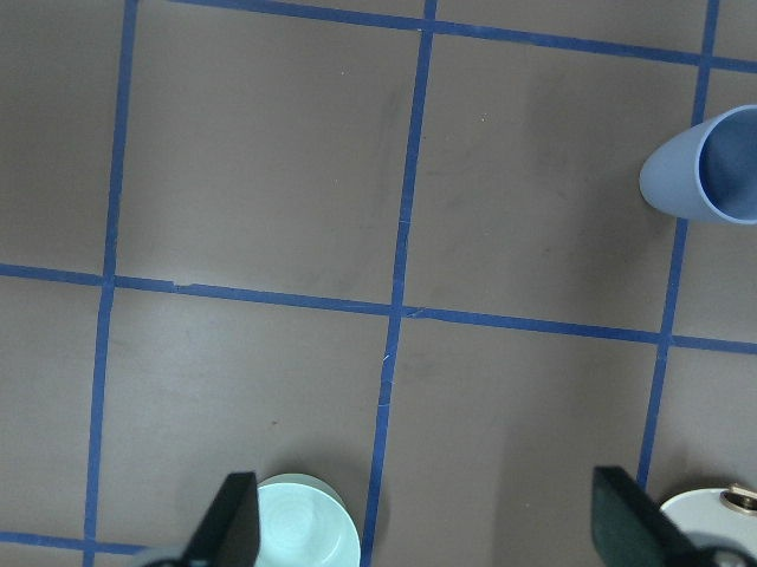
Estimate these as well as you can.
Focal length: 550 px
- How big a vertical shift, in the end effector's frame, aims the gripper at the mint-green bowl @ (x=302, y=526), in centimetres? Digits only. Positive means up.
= -19.4
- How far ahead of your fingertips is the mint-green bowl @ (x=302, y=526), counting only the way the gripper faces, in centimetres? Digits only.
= 30.9
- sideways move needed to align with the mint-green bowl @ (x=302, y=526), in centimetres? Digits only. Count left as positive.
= 8.3
